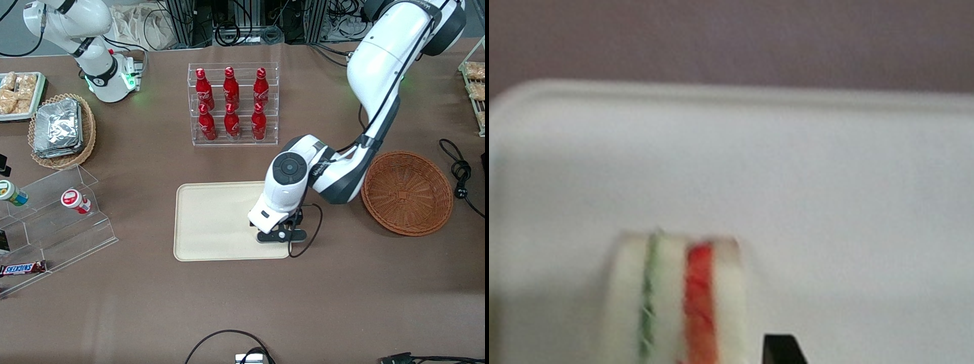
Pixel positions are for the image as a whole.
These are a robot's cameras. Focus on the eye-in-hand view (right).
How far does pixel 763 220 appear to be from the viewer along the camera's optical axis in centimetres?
28.1

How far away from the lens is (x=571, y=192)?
26.5 centimetres

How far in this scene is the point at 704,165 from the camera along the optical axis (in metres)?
0.273

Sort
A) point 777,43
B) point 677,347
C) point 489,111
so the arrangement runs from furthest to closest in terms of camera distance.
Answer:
point 777,43, point 489,111, point 677,347

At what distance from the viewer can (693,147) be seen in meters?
0.272

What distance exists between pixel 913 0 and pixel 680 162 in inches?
4.67

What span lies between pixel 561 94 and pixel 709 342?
0.112 meters

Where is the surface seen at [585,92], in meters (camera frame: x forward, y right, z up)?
(0.260, -0.059, 0.036)

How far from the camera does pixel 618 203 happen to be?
26.9 cm

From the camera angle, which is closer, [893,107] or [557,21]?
[557,21]

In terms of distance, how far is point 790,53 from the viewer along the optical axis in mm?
276

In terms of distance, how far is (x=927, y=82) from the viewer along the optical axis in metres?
0.287

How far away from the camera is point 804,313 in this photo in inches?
11.38

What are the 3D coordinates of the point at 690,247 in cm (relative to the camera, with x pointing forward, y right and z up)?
(26.9, -1.7, -2.6)

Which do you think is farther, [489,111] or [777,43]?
[777,43]

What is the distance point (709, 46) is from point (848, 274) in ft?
0.370

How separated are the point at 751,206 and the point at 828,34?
0.078m
